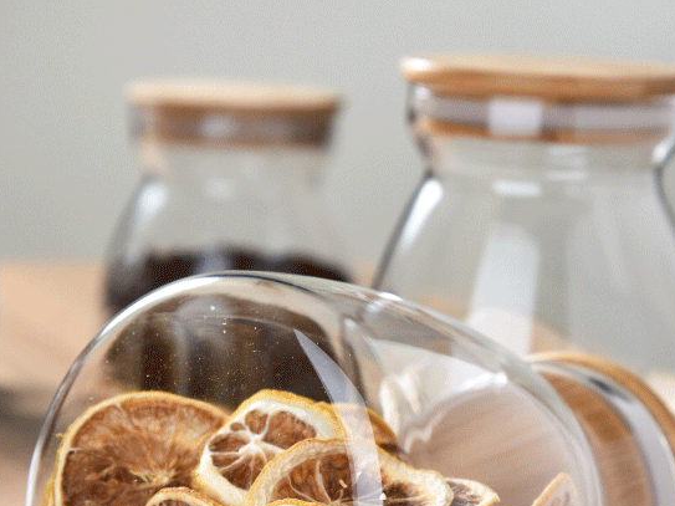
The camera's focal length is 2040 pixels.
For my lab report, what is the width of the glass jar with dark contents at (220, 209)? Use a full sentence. Measured across, the glass jar with dark contents at (220, 209) comes to 8.7 cm.
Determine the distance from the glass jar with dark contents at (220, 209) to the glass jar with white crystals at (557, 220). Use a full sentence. The glass jar with dark contents at (220, 209) and the glass jar with white crystals at (557, 220) sit about 25.7 cm from each other.
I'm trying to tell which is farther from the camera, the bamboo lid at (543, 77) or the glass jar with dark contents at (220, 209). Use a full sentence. Between the glass jar with dark contents at (220, 209) and the bamboo lid at (543, 77), the one that lies farther from the camera is the glass jar with dark contents.
